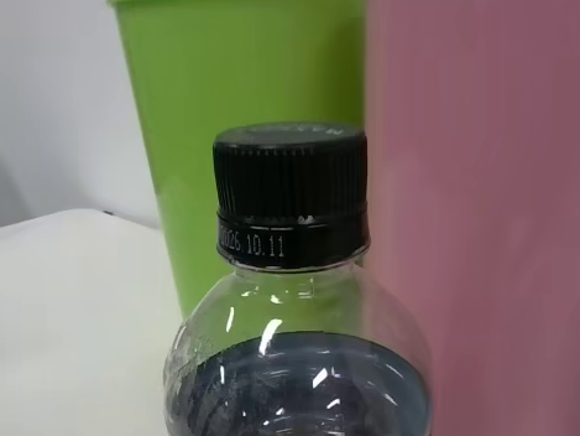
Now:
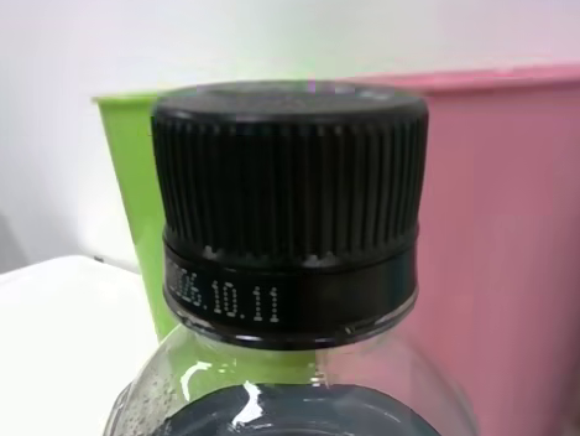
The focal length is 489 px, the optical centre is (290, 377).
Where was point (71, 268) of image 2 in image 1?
[79, 221]
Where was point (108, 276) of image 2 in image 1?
[118, 229]
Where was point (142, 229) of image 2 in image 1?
[161, 155]
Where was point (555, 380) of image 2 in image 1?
out of view
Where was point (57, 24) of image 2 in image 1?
out of view
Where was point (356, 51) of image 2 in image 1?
out of view
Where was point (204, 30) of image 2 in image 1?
out of view
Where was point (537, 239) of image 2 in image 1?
out of view
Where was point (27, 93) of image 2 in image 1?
[31, 27]
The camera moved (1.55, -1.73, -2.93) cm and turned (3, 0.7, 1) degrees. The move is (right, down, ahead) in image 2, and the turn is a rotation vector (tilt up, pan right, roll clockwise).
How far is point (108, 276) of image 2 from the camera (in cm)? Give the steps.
Same point in image 1: (118, 229)
Lens distortion: small
Corrected for the turn = (118, 229) rotated by (-3, -0.7, -1) degrees = (111, 259)
Parallax in y = 259 − 276 = -17 px
Pixels from centre = 259 − 377 = -118 px
Depth = (focal length × move down − pixels from centre × move ahead) ÷ parallax = (489 × (-1.73) − (-118) × (-2.93)) ÷ (-17) = (-845.97 − 345.74) ÷ (-17) = -1191.71 ÷ (-17) = 70.1 cm
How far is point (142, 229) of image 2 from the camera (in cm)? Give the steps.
Same point in image 1: (161, 155)
Lens distortion: small
Corrected for the turn = (161, 155) rotated by (-3, -0.7, -1) degrees = (154, 187)
Parallax in y = 187 − 229 = -42 px
Pixels from centre = 187 − 377 = -190 px
Depth = (focal length × move down − pixels from centre × move ahead) ÷ parallax = (489 × (-1.73) − (-190) × (-2.93)) ÷ (-42) = (-845.97 − 556.7) ÷ (-42) = -1402.67 ÷ (-42) = 33.4 cm
